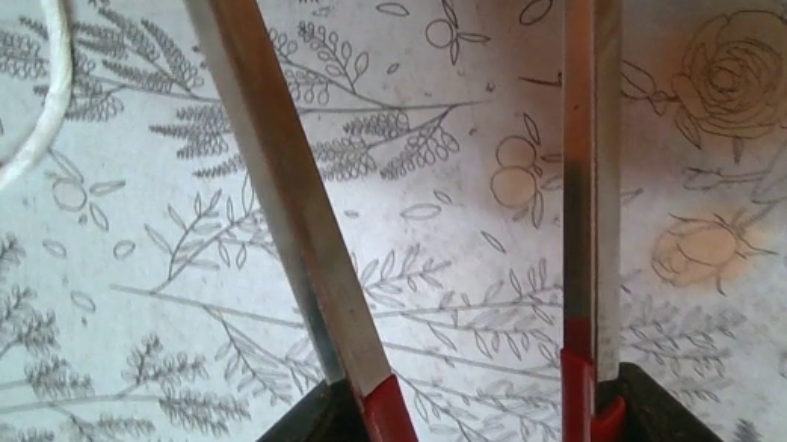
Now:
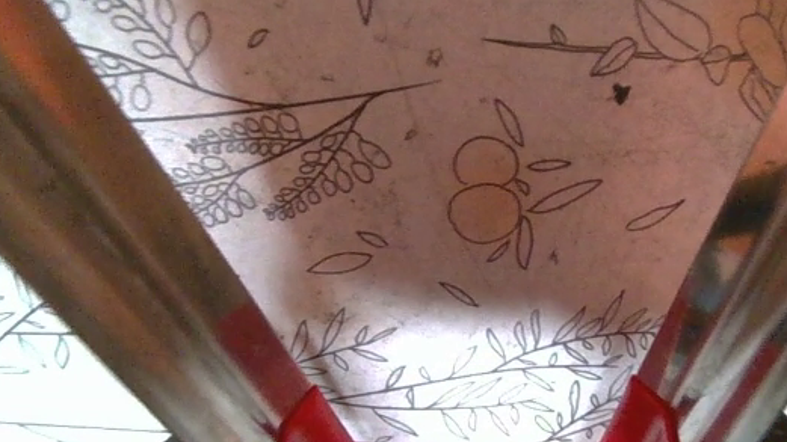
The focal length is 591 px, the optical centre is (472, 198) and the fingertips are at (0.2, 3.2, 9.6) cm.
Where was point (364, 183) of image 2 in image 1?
[442, 160]
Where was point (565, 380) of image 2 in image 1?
[560, 317]
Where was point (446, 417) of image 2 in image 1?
[477, 336]
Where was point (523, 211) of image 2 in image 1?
[537, 187]
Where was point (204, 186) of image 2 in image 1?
[348, 153]
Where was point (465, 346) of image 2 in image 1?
[494, 281]
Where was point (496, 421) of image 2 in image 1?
[511, 345]
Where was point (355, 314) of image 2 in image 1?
[426, 249]
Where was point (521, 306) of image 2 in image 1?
[533, 255]
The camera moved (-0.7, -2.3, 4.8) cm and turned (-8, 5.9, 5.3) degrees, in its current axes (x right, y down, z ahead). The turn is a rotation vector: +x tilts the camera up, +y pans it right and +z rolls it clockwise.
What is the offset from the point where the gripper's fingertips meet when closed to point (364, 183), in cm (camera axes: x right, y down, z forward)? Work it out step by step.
Same point in image 1: (442, 160)
Lens distortion: small
Corrected for the turn = (442, 160) rotated by (8, -5.9, -5.3) degrees = (372, 81)
Parallax in y = 81 - 183 = -102 px
Pixels from centre = 81 - 198 = -117 px
Depth = (focal length * move down - pixels from centre * move ahead) / parallax = (591 * (-2.3) - (-117) * 4.8) / (-102) = (-1359.3 - (-561.6)) / (-102) = -797.7 / (-102) = 7.8 cm
Right of the camera = (x - centre x) * depth / focal length = (364 - 472) * 7.8 / 591 = -1.4 cm
Down from the camera = (y - centre y) * depth / focal length = (183 - 198) * 7.8 / 591 = -0.2 cm
From the fingertips = (right, down, depth) - fingertips = (-1.4, -0.2, 7.8) - (0.2, 3.2, 9.6) = (-1.6, -3.4, -1.8) cm
If I closed now, would that point be between the fingertips? no
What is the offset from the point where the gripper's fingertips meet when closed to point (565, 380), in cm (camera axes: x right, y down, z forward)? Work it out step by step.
Same point in image 1: (560, 317)
Lens distortion: small
Corrected for the turn = (560, 317) rotated by (8, -5.9, -5.3) degrees = (504, 227)
Parallax in y = 227 - 380 = -153 px
Pixels from centre = 227 - 198 = 29 px
Depth = (focal length * move down - pixels from centre * move ahead) / parallax = (591 * (-2.3) - 29 * 4.8) / (-153) = (-1359.3 - 139.2) / (-153) = -1498.5 / (-153) = 9.8 cm
Right of the camera = (x - centre x) * depth / focal length = (565 - 472) * 9.8 / 591 = 1.5 cm
Down from the camera = (y - centre y) * depth / focal length = (380 - 198) * 9.8 / 591 = 3.0 cm
From the fingertips = (right, down, depth) - fingertips = (1.5, 3.0, 9.8) - (0.2, 3.2, 9.6) = (1.3, -0.2, 0.2) cm
If I closed now, would that point be between the fingertips? yes
